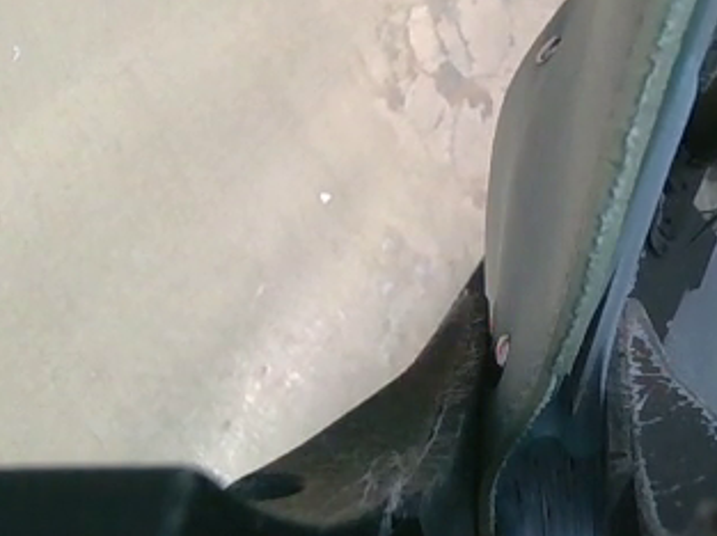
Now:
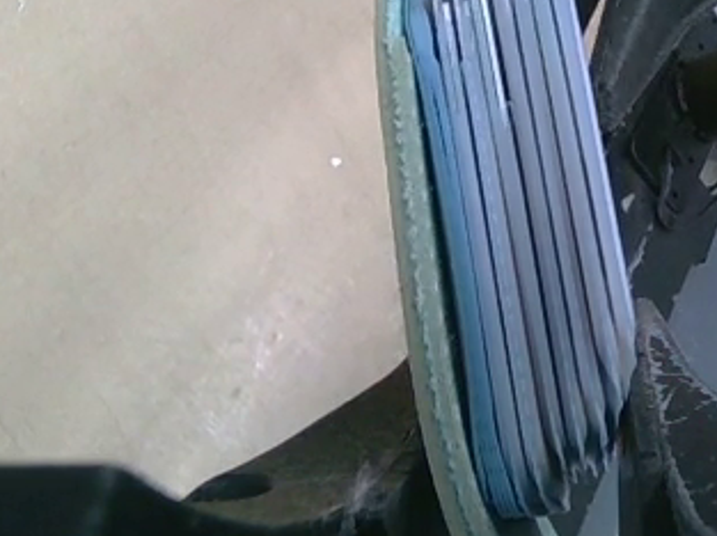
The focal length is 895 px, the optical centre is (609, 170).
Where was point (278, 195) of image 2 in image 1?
[268, 232]
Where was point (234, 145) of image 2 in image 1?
[225, 184]
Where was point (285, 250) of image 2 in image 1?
[275, 285]
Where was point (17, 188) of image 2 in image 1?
[11, 231]
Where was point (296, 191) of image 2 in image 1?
[286, 227]
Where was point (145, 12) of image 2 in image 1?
[137, 57]
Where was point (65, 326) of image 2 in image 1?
[57, 364]
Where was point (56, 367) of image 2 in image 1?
[48, 404]
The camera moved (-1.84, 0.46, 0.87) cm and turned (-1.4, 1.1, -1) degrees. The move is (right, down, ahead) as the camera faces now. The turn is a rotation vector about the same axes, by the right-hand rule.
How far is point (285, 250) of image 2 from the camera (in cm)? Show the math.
In image 1: (275, 285)
Lens distortion: small
With the camera's turn undone = (275, 285) rotated by (1.4, -1.1, 1) degrees = (254, 258)
Shift in x = 254 − 285 = -31 px
Pixels from centre = 254 − 609 = -355 px
Depth = (focal length × move right − pixels from centre × move ahead) / shift = (895 × (-1.84) − (-355) × 0.87) / (-31) = (-1646.8 − (-308.85)) / (-31) = -1337.95 / (-31) = 43.2 cm
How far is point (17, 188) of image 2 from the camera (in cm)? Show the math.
In image 1: (11, 231)
Lens distortion: too large to triangulate
Estimated depth ≈ 34.3 cm
